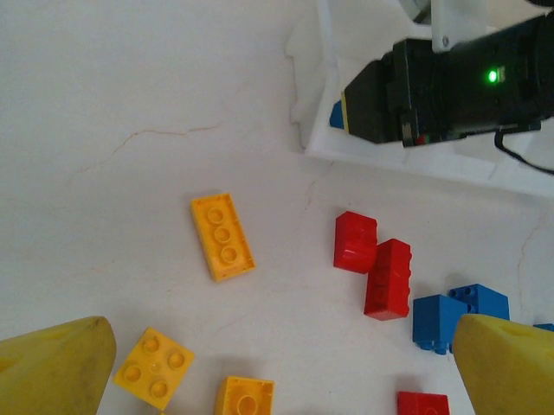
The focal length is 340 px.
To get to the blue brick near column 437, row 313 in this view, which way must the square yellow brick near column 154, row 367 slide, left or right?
right
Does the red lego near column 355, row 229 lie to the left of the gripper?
no
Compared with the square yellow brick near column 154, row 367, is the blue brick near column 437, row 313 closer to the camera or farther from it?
farther
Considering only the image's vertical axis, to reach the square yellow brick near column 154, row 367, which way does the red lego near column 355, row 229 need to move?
down
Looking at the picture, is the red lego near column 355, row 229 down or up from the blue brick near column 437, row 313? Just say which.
up
